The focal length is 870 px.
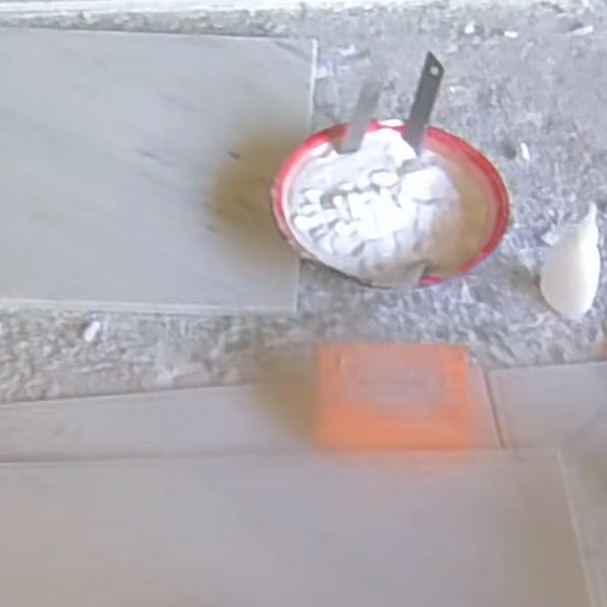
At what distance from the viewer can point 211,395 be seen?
0.569 m

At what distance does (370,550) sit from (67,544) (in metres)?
0.167

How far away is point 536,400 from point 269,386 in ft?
0.573

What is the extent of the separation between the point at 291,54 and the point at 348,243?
0.784 feet

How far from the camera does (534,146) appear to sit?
2.344 feet

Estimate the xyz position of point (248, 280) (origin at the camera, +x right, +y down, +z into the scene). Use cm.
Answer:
(-3.9, -1.7, 62.4)

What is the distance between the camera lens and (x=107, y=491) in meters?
0.512

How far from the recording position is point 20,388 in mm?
577

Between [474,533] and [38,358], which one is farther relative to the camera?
[38,358]

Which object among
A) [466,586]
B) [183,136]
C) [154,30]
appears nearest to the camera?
[466,586]

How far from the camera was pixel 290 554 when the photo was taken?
1.582ft

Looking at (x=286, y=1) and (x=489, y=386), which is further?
(x=286, y=1)

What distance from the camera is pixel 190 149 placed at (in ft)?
2.251

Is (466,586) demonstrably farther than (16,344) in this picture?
No

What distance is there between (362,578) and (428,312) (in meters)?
0.206

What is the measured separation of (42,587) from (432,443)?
0.748 ft

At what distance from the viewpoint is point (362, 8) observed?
82.4cm

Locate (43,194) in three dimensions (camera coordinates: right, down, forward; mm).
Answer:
(-195, -83, 664)

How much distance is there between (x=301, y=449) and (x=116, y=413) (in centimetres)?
12.5

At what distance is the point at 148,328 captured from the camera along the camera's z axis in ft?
1.984

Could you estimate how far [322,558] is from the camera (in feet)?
1.579

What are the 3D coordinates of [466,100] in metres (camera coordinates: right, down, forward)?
(0.144, -0.179, 0.748)

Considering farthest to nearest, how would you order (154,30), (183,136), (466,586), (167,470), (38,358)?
1. (154,30)
2. (183,136)
3. (38,358)
4. (167,470)
5. (466,586)
